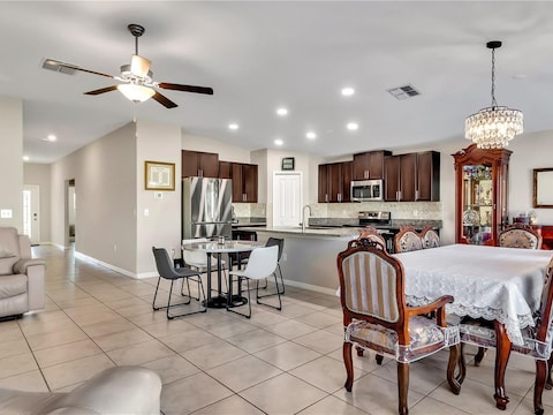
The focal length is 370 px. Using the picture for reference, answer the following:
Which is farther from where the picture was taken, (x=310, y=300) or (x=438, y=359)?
(x=310, y=300)

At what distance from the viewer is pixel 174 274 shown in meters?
4.06

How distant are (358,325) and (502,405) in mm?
940

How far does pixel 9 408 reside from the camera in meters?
1.32

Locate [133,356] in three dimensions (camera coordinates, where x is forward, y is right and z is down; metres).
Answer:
(3.01, -1.15, 1.20)

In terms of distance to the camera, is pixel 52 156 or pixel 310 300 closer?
pixel 310 300

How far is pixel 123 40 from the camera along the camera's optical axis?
123 inches

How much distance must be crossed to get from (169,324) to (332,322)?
166 cm

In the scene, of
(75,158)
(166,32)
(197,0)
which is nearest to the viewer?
(197,0)

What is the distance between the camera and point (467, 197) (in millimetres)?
5727

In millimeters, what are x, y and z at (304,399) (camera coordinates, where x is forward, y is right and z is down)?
(2292, 180, 1204)

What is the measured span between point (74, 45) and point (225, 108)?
7.15ft

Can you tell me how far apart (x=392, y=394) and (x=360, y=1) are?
2586mm

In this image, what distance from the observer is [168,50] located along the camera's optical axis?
3.27 m

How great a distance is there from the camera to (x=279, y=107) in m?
4.99

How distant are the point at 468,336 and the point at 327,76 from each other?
271 centimetres

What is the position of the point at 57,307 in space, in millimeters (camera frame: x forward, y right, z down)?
(4549, -2626, 1197)

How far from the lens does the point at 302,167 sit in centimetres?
835

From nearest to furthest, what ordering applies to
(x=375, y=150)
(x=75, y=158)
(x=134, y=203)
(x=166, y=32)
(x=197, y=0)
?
1. (x=197, y=0)
2. (x=166, y=32)
3. (x=134, y=203)
4. (x=375, y=150)
5. (x=75, y=158)

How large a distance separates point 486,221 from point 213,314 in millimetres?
4310

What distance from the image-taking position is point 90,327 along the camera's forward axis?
12.3 feet

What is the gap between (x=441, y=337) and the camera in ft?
7.26

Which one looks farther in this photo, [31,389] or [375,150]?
[375,150]
